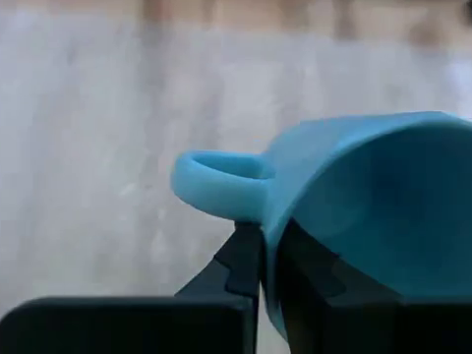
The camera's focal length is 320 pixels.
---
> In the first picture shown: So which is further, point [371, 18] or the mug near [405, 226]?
point [371, 18]
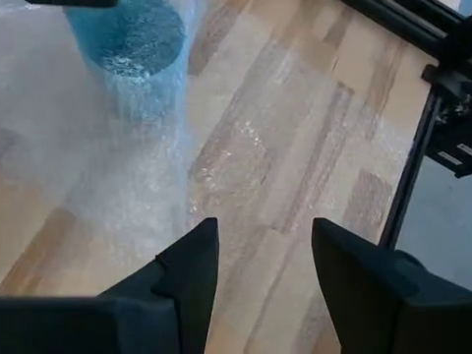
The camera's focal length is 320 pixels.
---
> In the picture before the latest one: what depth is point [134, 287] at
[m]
approx. 0.222 m
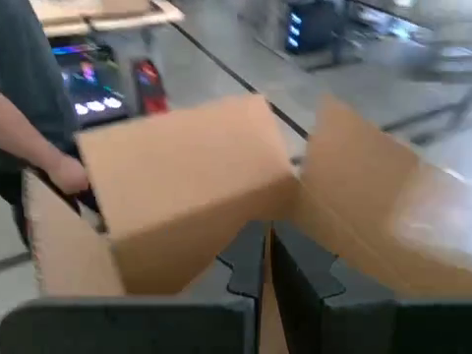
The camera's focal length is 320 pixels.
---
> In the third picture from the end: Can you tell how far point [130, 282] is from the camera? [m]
approx. 0.223 m
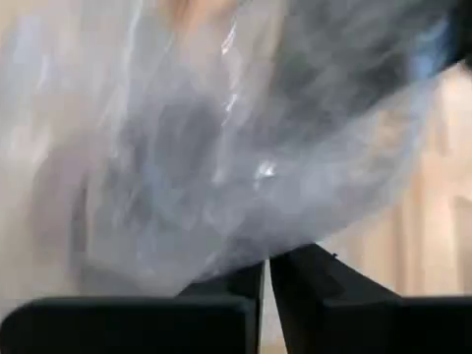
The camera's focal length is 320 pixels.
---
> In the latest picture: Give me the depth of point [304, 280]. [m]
approx. 0.066 m
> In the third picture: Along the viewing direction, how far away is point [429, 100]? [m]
approx. 2.690 m
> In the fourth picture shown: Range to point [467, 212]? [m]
approx. 0.275 m
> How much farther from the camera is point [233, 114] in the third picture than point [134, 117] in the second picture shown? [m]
0.068 m
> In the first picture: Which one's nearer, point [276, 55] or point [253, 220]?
point [253, 220]
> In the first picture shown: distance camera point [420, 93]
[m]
approx. 0.291 m
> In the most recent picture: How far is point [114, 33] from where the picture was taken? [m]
approx. 0.241 m
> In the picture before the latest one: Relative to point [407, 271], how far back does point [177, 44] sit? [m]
approx. 3.144 m
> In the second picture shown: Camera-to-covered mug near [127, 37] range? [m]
approx. 0.236 m
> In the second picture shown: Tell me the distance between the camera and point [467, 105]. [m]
approx. 0.489 m
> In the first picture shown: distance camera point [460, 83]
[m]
approx. 0.297 m
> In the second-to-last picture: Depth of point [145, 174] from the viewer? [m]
approx. 0.366 m
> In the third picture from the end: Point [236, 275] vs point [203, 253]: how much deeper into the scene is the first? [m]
approx. 0.241 m
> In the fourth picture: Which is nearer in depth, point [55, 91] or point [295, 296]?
point [295, 296]
